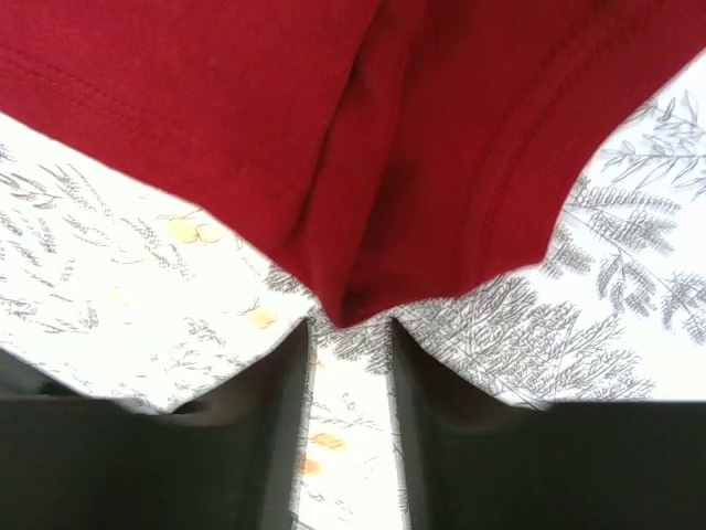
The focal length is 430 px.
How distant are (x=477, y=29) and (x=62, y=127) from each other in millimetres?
121

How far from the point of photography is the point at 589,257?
130 millimetres

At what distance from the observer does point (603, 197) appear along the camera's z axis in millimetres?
117

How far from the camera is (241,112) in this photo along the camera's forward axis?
11.4 centimetres

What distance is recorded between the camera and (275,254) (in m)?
0.140

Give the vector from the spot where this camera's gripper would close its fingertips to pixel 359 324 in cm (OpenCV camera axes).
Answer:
(0.4, 0.2, 2.1)

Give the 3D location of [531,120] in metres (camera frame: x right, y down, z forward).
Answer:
(0.042, -0.035, 0.103)

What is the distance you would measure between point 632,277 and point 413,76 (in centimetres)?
9.0

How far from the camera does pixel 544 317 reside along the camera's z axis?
148mm

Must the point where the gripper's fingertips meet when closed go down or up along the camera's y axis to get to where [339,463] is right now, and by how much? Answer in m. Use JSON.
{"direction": "down", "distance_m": 0.091}

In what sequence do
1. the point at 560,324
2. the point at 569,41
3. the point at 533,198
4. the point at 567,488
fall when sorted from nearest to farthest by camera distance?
the point at 567,488
the point at 569,41
the point at 533,198
the point at 560,324

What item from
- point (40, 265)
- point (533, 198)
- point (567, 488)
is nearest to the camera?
point (567, 488)

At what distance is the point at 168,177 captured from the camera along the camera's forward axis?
13.4 cm

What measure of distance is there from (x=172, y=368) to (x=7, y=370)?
0.439 feet

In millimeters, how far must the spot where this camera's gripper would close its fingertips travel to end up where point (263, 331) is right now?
54

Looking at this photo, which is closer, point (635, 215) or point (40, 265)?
point (635, 215)

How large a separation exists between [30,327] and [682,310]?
29.4 centimetres

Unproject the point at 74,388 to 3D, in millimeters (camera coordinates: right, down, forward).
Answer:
(-175, 74, 269)

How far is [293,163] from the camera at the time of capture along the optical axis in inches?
4.62

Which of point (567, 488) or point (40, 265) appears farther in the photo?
point (40, 265)

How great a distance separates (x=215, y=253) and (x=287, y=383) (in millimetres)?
90

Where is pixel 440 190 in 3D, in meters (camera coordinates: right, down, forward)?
(0.024, -0.022, 0.118)

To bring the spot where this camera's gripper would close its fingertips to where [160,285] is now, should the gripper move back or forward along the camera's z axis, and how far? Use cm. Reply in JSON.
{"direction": "forward", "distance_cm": 3.4}

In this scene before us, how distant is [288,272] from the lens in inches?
5.74

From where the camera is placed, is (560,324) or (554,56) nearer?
(554,56)

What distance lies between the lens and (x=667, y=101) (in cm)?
10.0

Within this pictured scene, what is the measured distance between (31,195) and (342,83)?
0.140 m
